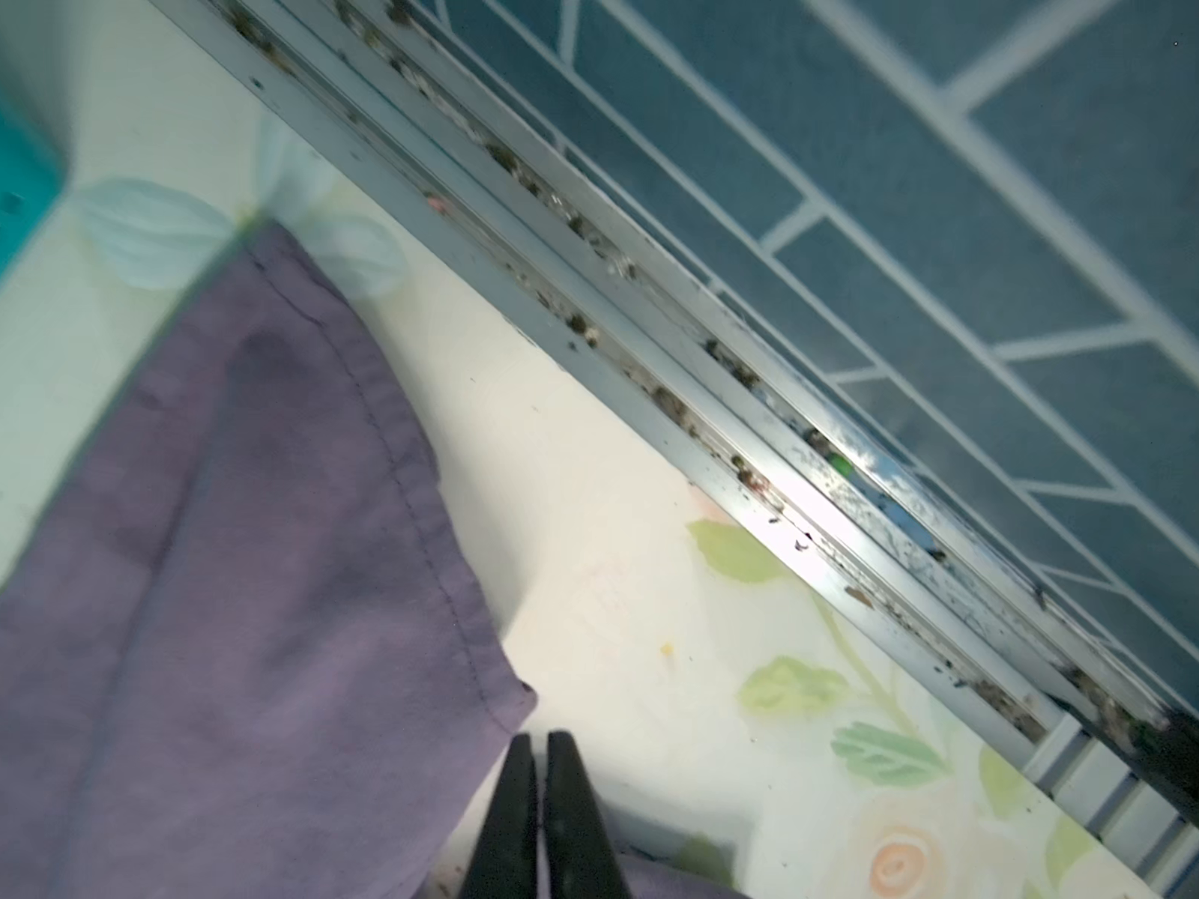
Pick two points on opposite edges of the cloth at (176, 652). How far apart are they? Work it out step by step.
Actual size ≈ 17.1 cm
Endpoints: (25, 550), (447, 835)
Apparent size = √((447 − 25)² + (835 − 550)²) = 509 px
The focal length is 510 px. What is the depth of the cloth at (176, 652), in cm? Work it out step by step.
Distance = focal length × actual size / apparent size = 510 × 17.1 / 509 = 17.1 cm
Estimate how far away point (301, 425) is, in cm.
17.5
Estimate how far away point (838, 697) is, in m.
0.199
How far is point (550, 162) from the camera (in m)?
0.234
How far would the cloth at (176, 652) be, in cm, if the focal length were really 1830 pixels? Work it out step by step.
Distance = focal length × actual size / apparent size = 1830 × 17.1 / 509 = 61.5 cm
